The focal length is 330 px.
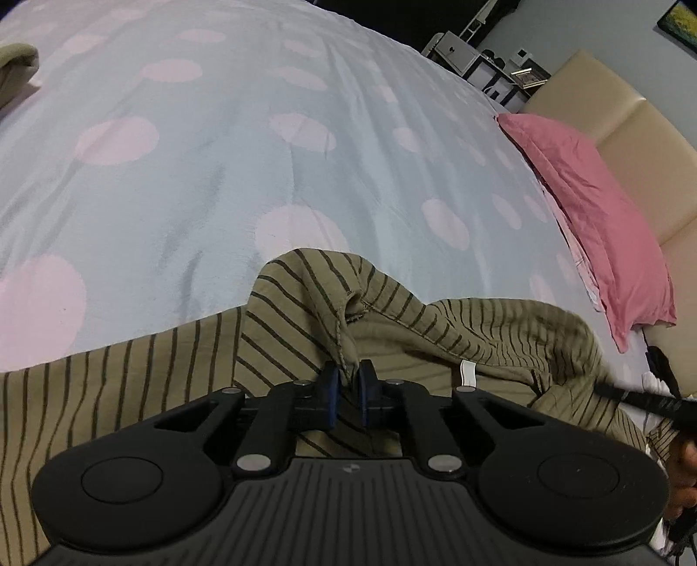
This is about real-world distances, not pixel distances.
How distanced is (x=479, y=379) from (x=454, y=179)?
9.87 inches

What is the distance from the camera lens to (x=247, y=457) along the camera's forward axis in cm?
6.0

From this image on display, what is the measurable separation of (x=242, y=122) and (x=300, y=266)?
14.8 cm

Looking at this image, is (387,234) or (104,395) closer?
(104,395)

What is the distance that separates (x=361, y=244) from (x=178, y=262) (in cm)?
11.8

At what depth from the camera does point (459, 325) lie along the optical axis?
0.618 ft

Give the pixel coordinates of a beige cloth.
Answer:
(18, 65)

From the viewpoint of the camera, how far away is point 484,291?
0.875ft

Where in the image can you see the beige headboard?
(632, 131)

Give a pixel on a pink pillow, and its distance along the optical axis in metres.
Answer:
(597, 218), 0.476 metres

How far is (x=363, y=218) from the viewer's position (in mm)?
233

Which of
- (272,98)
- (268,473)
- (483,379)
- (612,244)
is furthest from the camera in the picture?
(612,244)

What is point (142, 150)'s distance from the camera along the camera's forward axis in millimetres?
163

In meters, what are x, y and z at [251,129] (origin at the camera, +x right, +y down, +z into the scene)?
(-0.078, -0.122, 0.225)

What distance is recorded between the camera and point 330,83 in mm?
337

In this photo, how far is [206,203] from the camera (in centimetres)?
17.1

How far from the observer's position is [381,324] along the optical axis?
0.172 meters

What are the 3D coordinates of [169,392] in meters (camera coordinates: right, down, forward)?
(-0.075, 0.044, 0.112)

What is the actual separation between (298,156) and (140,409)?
0.204 m

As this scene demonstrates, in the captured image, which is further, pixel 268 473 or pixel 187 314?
pixel 187 314
